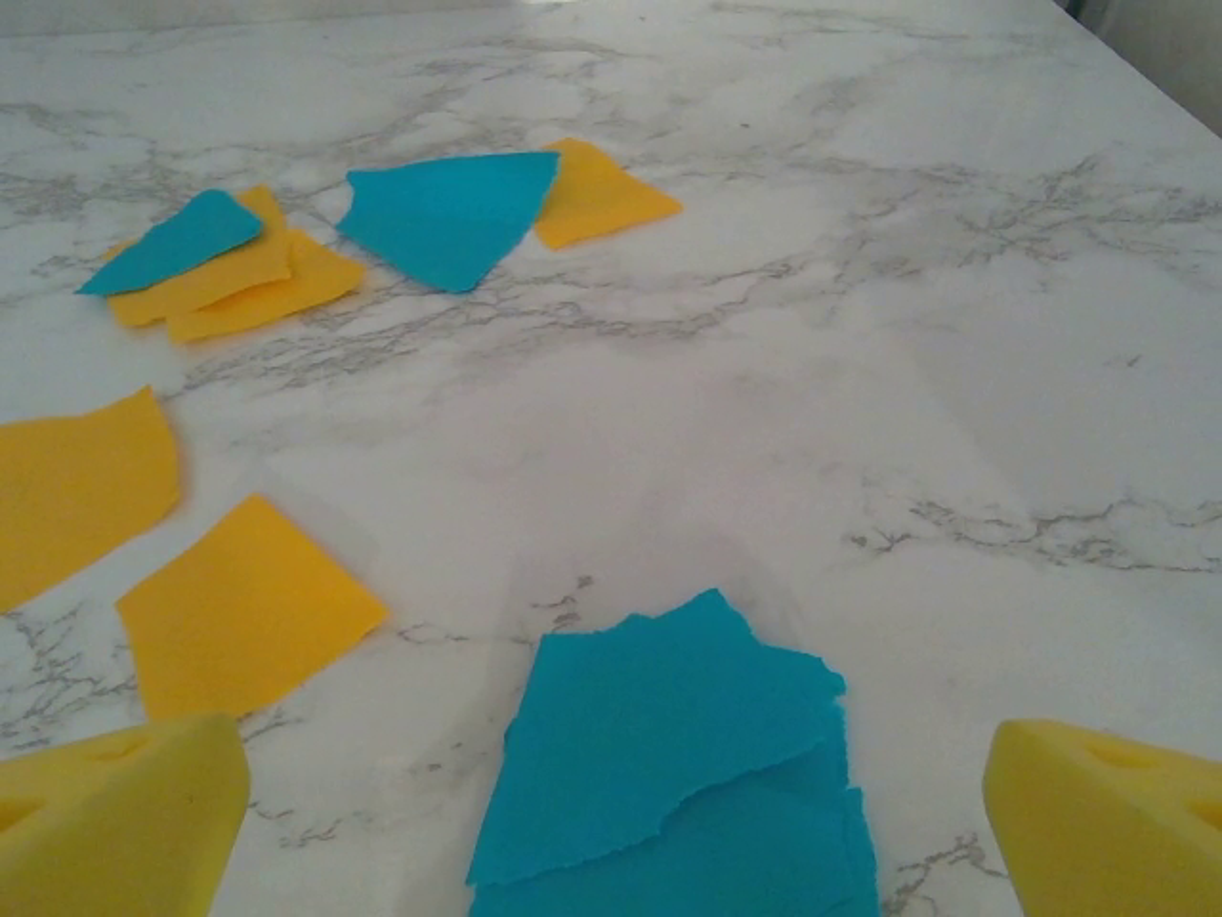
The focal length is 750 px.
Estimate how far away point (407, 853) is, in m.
0.140
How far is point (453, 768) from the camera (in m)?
0.149
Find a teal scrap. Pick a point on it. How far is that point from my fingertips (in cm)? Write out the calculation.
Where the fingertips would meet: at (615, 755), depth ~ 9.3 cm
Teal scrap: at (659, 755), depth ~ 14.7 cm
Ahead = object depth - fingertip depth = 14.7 - 9.3 = 5.4 cm
Right of the fingertips ~ 0.9 cm
Down from the fingertips ~ 2.1 cm
Straight-line distance = sqrt(ahead**2 + right**2 + down**2) = sqrt(5.4**2 + 0.9**2 + 2.1**2) = 5.9 cm
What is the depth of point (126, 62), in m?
0.353
